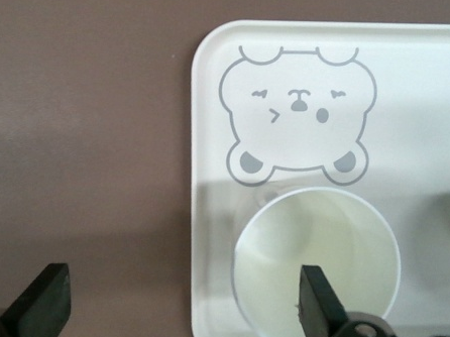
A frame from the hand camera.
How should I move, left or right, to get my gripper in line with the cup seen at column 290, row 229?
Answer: Right.
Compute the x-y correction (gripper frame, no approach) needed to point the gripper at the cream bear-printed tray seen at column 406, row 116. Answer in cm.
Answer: Right 14.0 centimeters / up 6.8 centimeters.
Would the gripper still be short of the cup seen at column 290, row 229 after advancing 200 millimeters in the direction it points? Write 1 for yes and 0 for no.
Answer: 0
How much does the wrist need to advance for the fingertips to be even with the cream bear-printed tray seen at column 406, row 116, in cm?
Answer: 10.0 centimeters.
